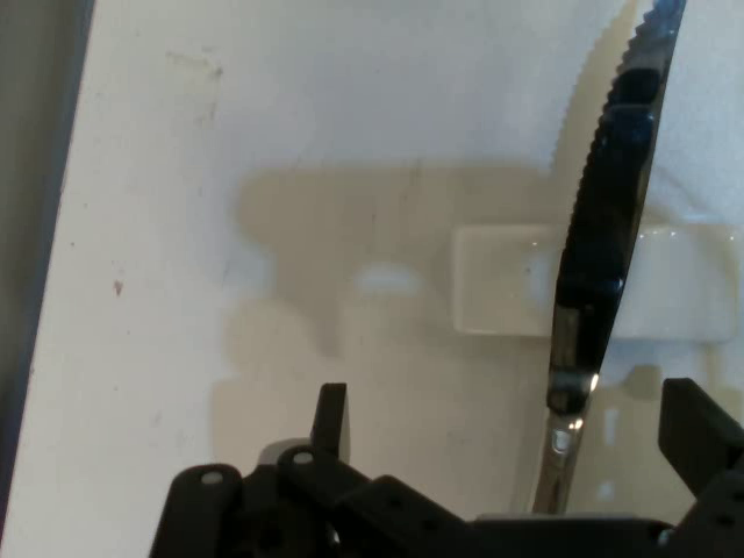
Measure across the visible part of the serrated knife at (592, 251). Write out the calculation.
True span ≈ 1.7 cm
Edges: (565, 245), (630, 261)
Span in the image = sqrt((630 - 565)^2 + (261 - 245)^2) = 67 px
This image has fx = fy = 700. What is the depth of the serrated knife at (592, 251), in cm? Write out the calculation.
Distance from the camera = focal length * true span / span in the image = 700 * 1.7 / 67 = 17.8 cm
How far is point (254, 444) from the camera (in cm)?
23.6
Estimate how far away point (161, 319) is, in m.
0.24
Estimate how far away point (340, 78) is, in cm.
21.5
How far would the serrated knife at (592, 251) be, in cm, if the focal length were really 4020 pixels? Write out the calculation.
Distance from the camera = focal length * true span / span in the image = 4020 * 1.7 / 67 = 102.0 cm
